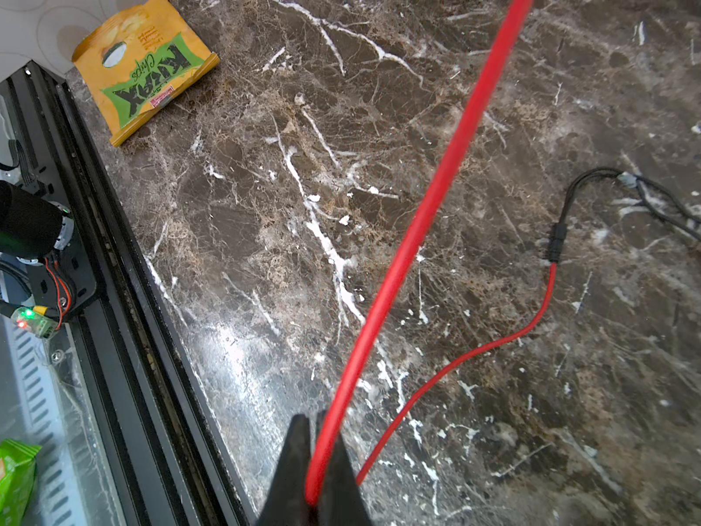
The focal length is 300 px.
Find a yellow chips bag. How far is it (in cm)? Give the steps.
Location: (143, 57)
Edge pixels: (94, 98), (185, 22)
Size in pixels = √((185 − 94)² + (98 − 22)²) = 119 px
True size ≈ 15.2 cm
Depth = focal length × true size ÷ size in pixels = 300 × 15.2 ÷ 119 = 38.3 cm
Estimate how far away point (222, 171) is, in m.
0.326
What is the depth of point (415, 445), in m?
0.220
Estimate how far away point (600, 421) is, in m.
0.203
